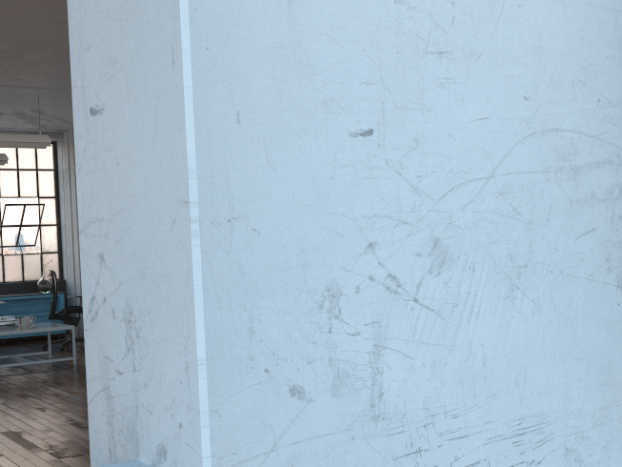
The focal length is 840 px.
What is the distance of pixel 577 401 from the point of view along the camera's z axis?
1.73 m

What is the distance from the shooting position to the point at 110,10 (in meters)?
1.05

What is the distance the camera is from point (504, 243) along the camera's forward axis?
64.4 inches

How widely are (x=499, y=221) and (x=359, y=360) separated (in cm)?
42

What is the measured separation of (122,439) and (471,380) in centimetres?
74

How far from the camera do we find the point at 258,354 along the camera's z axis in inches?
52.0

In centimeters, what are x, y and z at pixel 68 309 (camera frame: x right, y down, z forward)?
(-328, 102, 1124)

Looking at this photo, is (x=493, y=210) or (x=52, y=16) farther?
(x=52, y=16)

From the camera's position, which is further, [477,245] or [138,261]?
[477,245]

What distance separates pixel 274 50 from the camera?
1365 mm

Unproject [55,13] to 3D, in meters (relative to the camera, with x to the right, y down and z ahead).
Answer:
(-2.16, -1.86, 7.11)

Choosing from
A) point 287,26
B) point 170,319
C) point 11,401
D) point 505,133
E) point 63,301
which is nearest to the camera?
point 170,319

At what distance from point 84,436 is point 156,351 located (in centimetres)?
482

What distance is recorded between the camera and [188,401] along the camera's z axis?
2.95 feet

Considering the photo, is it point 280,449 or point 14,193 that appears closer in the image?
point 280,449

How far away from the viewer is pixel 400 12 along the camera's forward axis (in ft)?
4.98

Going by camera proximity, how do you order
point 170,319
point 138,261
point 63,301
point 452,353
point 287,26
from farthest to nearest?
point 63,301 → point 452,353 → point 287,26 → point 138,261 → point 170,319

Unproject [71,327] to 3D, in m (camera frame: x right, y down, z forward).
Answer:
(-2.71, 1.06, 9.42)

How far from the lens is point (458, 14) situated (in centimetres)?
160

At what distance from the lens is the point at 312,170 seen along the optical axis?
4.58 ft

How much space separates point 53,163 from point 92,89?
13218 millimetres

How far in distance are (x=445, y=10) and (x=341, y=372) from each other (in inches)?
27.2

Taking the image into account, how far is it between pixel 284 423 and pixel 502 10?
901 mm
